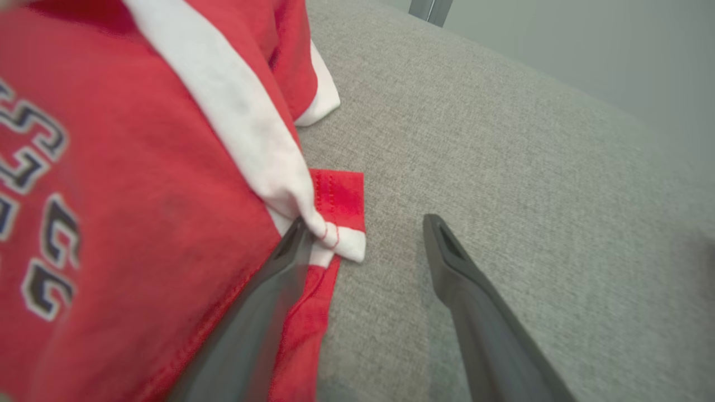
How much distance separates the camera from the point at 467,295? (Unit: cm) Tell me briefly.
The depth of the point at 467,295 is 7.2 centimeters.
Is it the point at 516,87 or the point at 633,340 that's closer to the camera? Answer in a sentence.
Of the two, the point at 516,87 and the point at 633,340, the one nearest the camera is the point at 633,340.
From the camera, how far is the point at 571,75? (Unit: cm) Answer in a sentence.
The distance between the lens and the point at 571,75 is 46.6 centimeters.
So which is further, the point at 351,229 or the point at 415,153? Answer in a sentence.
When the point at 351,229 and the point at 415,153 are compared by camera distance, the farther is the point at 415,153.
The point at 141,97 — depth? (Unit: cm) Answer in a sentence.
The point at 141,97 appears at a camera distance of 6.6 centimeters.
